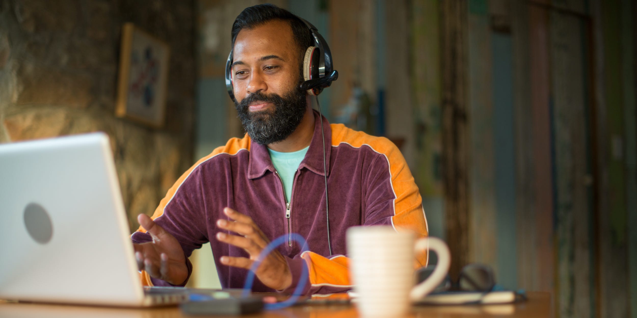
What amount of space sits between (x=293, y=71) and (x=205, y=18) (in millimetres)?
2012

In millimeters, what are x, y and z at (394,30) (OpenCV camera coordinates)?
(444, -758, 3109)

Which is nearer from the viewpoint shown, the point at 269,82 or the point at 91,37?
the point at 269,82

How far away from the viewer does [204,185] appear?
5.02 feet

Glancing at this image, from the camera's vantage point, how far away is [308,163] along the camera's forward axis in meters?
1.50

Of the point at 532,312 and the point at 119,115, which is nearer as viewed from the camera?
the point at 532,312

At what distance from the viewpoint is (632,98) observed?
344 centimetres

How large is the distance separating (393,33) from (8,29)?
1.97 metres

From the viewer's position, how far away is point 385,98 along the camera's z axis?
3.09m

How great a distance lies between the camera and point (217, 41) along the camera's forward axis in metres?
3.38

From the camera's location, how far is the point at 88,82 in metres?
2.42

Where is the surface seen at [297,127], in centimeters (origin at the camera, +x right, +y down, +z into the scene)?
(-7, -10, 166)

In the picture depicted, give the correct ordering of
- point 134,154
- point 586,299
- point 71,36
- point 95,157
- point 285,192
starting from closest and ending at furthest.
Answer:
point 95,157 → point 285,192 → point 71,36 → point 134,154 → point 586,299

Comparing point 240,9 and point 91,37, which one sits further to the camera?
point 240,9

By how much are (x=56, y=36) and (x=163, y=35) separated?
87 centimetres

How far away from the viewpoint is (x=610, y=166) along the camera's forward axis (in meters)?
3.34

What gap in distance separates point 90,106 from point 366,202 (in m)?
1.58

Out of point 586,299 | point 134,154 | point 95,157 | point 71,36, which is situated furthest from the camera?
point 586,299

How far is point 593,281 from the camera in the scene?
3354 millimetres

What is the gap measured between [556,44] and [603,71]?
363 mm

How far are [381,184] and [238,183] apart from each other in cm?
42

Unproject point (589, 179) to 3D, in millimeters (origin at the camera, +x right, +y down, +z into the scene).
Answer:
(1713, 132, 3338)

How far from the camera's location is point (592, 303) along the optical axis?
10.9 ft
